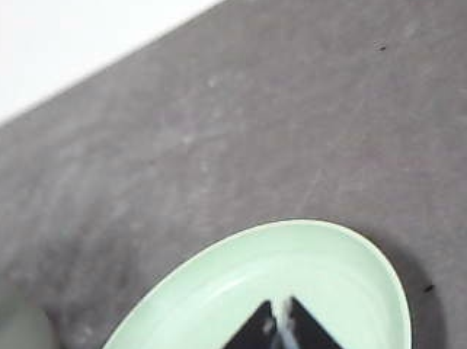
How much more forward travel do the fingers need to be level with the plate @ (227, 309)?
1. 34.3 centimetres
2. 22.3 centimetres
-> 2
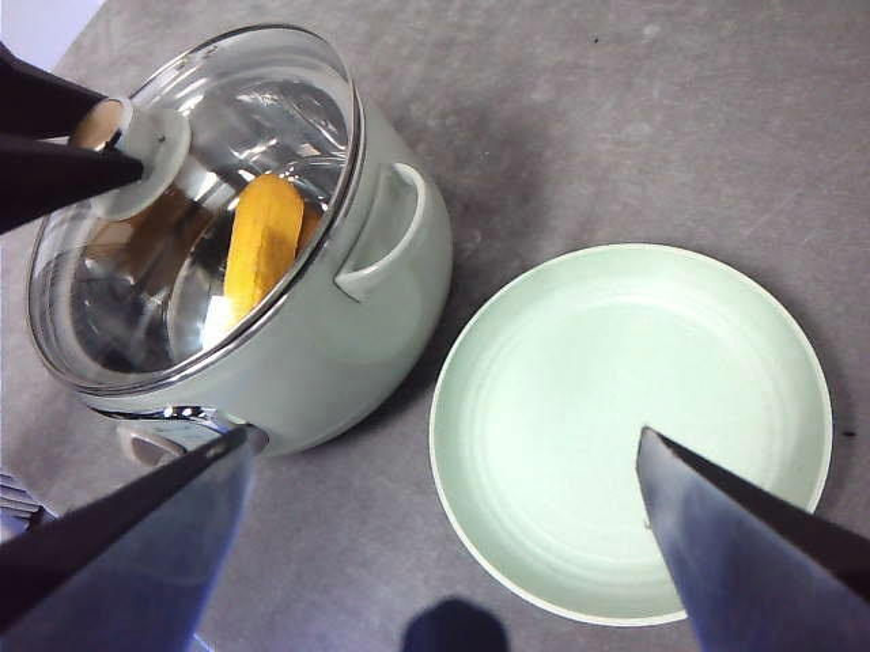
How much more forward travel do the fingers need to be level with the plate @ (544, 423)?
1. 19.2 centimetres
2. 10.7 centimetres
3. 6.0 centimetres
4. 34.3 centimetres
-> 1
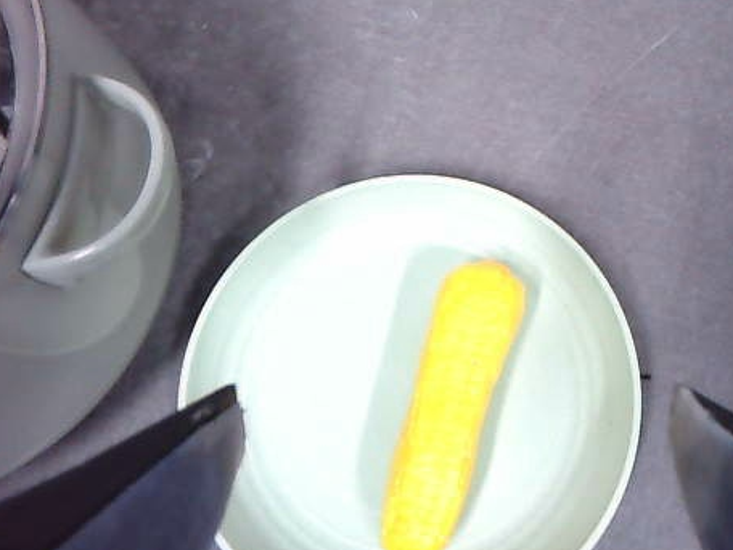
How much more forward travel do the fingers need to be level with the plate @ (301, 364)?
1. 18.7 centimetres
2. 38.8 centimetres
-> 1
